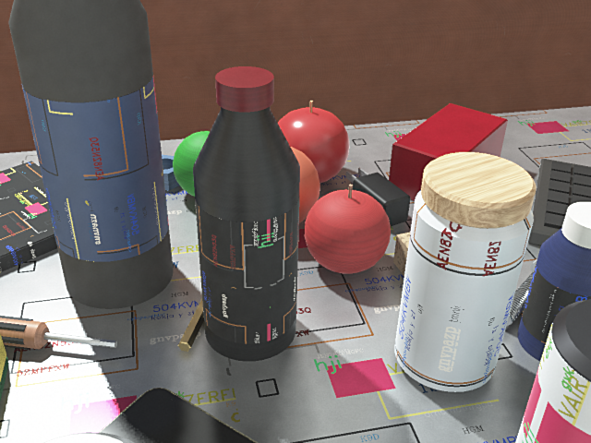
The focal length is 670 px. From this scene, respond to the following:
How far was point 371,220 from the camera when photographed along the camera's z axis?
460 mm

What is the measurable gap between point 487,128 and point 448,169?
0.261 metres

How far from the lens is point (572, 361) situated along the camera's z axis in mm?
237

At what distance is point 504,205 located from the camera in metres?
0.323

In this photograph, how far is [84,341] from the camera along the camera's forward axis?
0.412 meters

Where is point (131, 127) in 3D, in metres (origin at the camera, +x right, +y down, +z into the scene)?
(-0.096, -0.055, 0.392)

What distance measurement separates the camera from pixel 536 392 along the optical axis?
0.862 feet

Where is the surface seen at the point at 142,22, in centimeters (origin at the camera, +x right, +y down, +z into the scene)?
(-8.6, -11.2, 37.7)

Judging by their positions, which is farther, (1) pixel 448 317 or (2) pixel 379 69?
(2) pixel 379 69

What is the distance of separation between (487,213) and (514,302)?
14.3cm

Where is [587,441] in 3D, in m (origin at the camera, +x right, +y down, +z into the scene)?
(0.106, 0.080, 0.242)

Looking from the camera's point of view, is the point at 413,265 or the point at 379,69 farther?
the point at 379,69

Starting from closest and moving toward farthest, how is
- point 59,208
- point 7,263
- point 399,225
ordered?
point 59,208, point 7,263, point 399,225

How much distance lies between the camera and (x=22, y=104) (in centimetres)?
86.3

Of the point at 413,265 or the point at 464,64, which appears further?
the point at 464,64

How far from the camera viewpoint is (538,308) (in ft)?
1.332

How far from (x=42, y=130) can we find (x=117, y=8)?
0.084 metres

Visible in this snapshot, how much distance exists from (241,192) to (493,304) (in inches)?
5.74

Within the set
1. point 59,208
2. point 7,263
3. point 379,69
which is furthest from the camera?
point 379,69

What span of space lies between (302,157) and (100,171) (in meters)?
0.168

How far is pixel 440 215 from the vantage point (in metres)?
0.337

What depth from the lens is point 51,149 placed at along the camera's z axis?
39.1 cm

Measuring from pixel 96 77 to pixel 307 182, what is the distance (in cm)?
18.8
